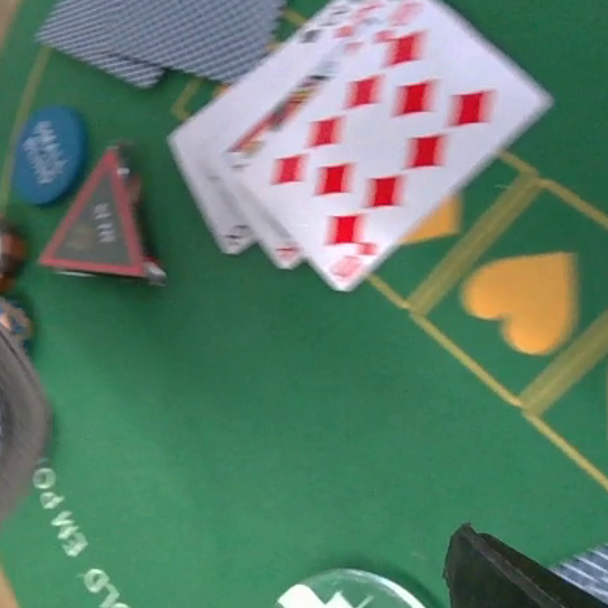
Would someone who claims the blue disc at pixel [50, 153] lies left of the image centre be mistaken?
No
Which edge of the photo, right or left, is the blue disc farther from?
Right
